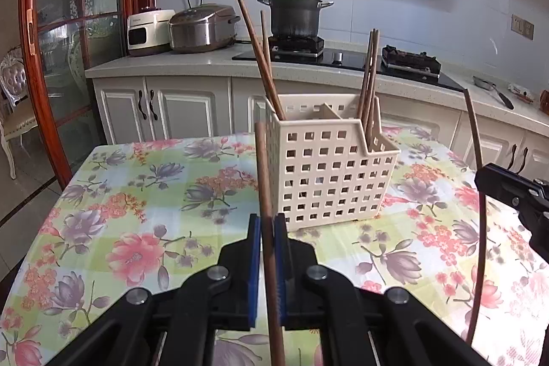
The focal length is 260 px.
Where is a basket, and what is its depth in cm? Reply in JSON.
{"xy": [326, 176], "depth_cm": 27.6}
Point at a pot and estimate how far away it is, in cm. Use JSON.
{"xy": [295, 15], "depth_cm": 85.0}
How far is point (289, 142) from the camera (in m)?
0.246
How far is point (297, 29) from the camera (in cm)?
87.9
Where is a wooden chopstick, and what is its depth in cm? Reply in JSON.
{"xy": [267, 234], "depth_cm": 11.9}
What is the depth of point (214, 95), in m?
0.872
